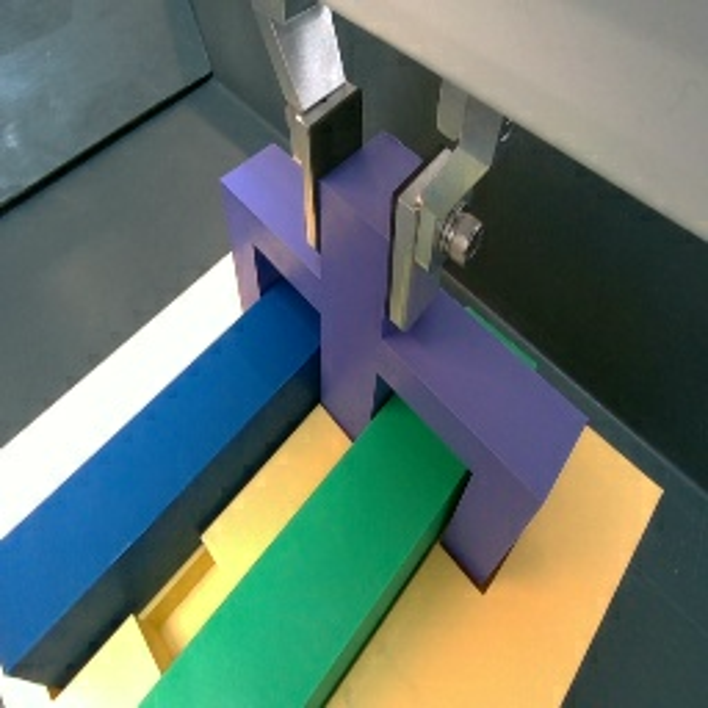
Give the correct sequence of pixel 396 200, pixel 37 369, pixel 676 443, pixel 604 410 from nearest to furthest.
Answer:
pixel 396 200 < pixel 676 443 < pixel 604 410 < pixel 37 369

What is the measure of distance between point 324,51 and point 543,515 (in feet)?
0.520

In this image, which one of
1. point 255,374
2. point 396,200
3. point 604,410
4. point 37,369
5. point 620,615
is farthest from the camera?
point 37,369

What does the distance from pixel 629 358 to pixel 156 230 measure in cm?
34.4

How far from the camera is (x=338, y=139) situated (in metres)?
0.141

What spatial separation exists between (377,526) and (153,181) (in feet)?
1.092

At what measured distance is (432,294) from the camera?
0.473 feet

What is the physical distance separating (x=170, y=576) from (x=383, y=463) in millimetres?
99

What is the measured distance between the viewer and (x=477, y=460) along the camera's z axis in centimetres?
13.8

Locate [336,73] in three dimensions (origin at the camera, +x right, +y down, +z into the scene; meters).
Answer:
(-0.003, -0.067, 0.136)

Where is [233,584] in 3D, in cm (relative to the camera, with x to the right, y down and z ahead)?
(-4.5, 7.0, 17.3)

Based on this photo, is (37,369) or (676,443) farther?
(37,369)

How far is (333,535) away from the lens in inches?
6.07

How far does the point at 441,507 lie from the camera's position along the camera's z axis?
159 millimetres

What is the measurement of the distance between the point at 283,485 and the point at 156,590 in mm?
62

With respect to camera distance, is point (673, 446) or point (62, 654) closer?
point (62, 654)

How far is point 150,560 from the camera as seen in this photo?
167mm

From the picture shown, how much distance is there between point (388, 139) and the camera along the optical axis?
0.147 metres

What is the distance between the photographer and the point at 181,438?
0.568 ft

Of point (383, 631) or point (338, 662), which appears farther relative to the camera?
point (383, 631)

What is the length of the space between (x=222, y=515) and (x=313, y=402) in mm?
57

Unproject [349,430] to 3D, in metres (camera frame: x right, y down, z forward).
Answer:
(0.002, 0.026, 0.198)

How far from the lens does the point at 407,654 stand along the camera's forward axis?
15.9 cm
